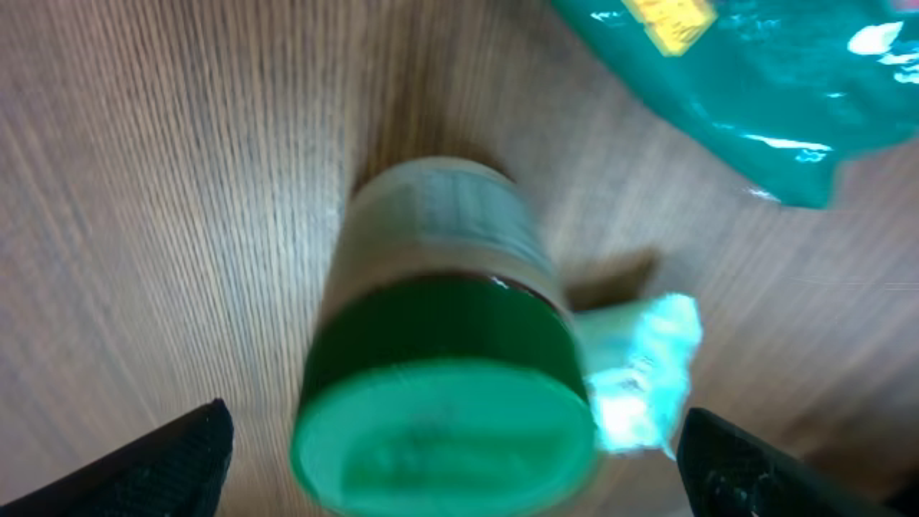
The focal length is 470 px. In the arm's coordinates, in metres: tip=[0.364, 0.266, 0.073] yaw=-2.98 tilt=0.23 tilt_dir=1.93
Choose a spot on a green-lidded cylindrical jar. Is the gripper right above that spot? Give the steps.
Green-lidded cylindrical jar: at (438, 375)
Going straight down, the gripper lands at: (454, 427)
Offset right in the picture ≈ -0.002 m
Offset up in the picture ≈ 0.024 m
Picture right, in the arm's axes = (cos(yaw), sin(yaw)) = (cos(-2.98), sin(-2.98)) = (-0.987, -0.161)
Picture up, in the arm's axes = (-sin(yaw), cos(yaw)) = (0.161, -0.987)
Move = offset right × picture right + offset up × picture up = -0.002 × (-0.987, -0.161) + 0.024 × (0.161, -0.987) = (0.006, -0.023) m
New position = tip + move = (0.364, 0.266) + (0.006, -0.023) = (0.370, 0.243) m
Length of the move = √(0.006² + (-0.023)²) = 0.024 m
Lined up (within 0.02 m)? 0.024 ≥ 0.02, so no
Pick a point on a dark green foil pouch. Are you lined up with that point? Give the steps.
Dark green foil pouch: at (747, 72)
Going straight down, the gripper lands at: (454, 427)
Offset right in the picture ≈ 0.078 m
Offset up in the picture ≈ 0.051 m
Picture right, in the arm's axes = (cos(yaw), sin(yaw)) = (cos(-2.98), sin(-2.98)) = (-0.987, -0.161)
Picture up, in the arm's axes = (-sin(yaw), cos(yaw)) = (0.161, -0.987)
Move = offset right × picture right + offset up × picture up = 0.078 × (-0.987, -0.161) + 0.051 × (0.161, -0.987) = (-0.069, -0.063) m
New position = tip + move = (0.364, 0.266) + (-0.069, -0.063) = (0.295, 0.203) m
Length of the move = √((-0.069)² + (-0.063)²) = 0.093 m
Lined up (within 0.02 m)? 0.093 ≥ 0.02, so no
